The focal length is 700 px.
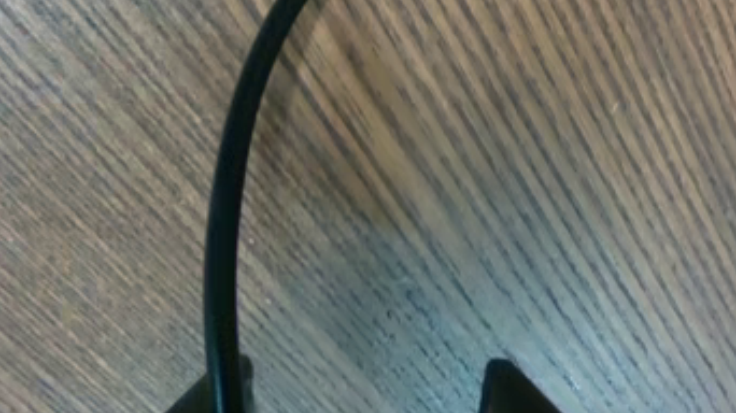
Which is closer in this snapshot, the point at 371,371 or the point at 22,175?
the point at 22,175

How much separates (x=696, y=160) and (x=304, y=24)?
6.9cm

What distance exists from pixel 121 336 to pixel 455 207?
0.193ft

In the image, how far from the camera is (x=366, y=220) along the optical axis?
0.374 feet

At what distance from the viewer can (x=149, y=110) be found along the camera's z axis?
0.10 meters

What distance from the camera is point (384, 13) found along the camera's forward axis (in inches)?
3.95

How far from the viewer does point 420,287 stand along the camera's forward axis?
12.0cm

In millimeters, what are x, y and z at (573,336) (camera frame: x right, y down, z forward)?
(37, 23, 129)

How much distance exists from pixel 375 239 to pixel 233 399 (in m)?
0.04

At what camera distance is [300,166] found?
0.11 m

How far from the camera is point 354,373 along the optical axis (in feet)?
0.41

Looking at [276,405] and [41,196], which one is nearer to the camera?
[41,196]

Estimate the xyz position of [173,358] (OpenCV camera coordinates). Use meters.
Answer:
(-0.033, 0.025, 0.120)

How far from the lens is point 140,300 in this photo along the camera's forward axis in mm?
115

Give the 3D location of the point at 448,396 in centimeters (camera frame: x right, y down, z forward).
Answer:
(1.5, 3.5, 13.1)

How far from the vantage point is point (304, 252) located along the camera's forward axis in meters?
0.12

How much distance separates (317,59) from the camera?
0.334 feet

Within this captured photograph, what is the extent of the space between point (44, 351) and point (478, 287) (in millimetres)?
73

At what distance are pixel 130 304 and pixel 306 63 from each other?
0.05 m
